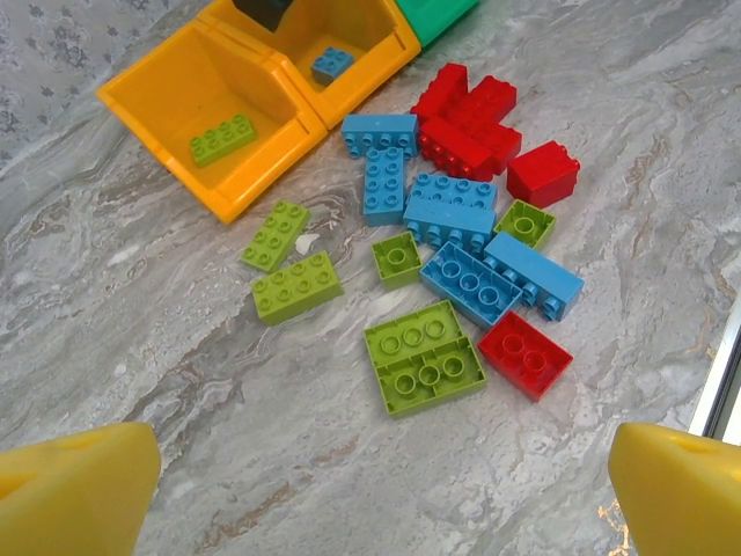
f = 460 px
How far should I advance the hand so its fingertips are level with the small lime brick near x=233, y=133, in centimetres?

39.0 centimetres.

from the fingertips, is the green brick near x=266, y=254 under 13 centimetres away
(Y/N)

N.

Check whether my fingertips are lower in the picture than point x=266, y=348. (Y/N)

Y.

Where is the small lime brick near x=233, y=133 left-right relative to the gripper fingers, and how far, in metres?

0.146 metres left.

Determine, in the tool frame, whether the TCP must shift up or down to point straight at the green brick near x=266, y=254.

Down.

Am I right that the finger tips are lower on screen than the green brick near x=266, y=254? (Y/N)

Y.

